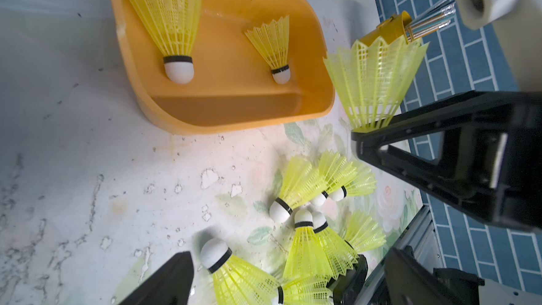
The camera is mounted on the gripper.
Coming at the neon yellow-green shuttlecock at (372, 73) from the side opposite the gripper: is that from the right or left in the image?
(1) right (2) left
Answer: (1) right
If this photo were flipped horizontally, which side would the neon yellow-green shuttlecock be on, right or left?
(1) right (2) left
Answer: (2) left
